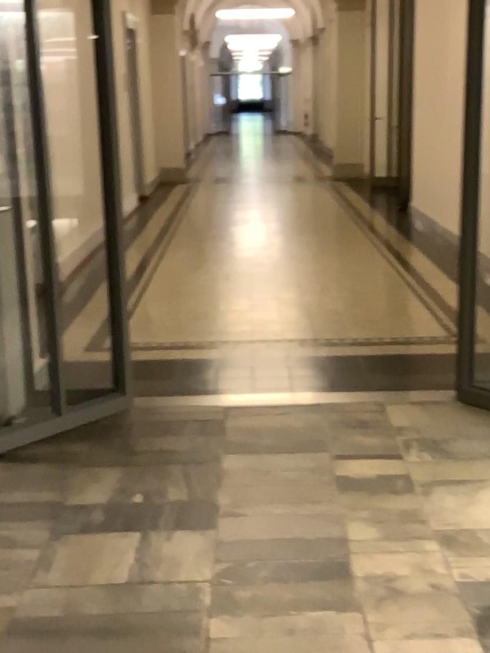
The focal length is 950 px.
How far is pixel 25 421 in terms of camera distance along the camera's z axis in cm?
427

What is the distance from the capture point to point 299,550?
316 centimetres

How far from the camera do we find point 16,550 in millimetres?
3213

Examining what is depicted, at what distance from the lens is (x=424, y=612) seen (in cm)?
277

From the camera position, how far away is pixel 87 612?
2831mm

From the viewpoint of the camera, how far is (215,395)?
15.2 feet

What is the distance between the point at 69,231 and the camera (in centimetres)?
471

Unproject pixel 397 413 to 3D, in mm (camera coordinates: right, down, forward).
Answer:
(702, 398, 4384)

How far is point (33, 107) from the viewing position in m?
4.01

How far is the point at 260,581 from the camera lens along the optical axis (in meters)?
2.98
